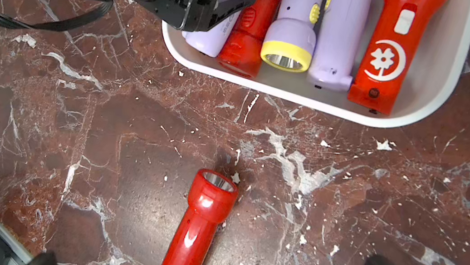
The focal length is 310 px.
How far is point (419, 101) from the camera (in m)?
0.230
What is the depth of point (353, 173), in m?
0.284
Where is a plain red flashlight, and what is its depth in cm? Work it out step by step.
Position in the image: (212, 198)
Edge pixels: (176, 230), (210, 246)
Span in the image = sqrt((210 - 176)**2 + (246 - 230)**2) = 38 px
Real span ~ 3.6 cm
Depth = focal length * real span / span in the image = 310 * 3.6 / 38 = 29.4 cm
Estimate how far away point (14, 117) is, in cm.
45.4
